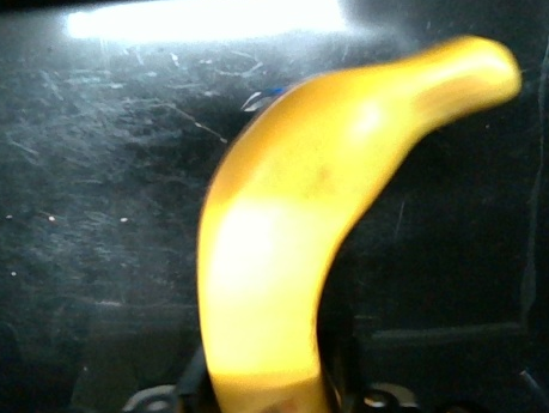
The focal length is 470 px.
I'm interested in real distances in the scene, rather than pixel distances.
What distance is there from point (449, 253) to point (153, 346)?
0.108 metres

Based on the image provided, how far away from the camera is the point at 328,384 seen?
0.459ft

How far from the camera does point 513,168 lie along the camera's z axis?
0.144 m

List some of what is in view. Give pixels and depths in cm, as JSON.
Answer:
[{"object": "banana", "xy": [282, 256], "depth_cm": 12.5}]

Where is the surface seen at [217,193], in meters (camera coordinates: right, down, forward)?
(-0.015, -0.004, 0.125)

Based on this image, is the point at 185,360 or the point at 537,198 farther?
the point at 185,360

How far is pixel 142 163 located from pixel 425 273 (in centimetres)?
10.0

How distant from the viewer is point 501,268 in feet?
0.507

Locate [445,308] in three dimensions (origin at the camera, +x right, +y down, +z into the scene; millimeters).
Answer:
(60, 36, 160)

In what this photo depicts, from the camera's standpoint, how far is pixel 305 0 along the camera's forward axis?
0.132 metres

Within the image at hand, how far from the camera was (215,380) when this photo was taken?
13.2 cm

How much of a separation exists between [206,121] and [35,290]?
0.273 feet

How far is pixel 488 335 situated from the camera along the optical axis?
16.2cm

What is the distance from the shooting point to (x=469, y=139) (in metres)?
0.142

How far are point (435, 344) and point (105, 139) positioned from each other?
13.2 cm

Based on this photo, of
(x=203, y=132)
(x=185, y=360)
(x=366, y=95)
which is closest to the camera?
(x=366, y=95)

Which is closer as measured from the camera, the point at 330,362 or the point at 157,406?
the point at 157,406

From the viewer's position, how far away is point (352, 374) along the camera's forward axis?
0.443 feet
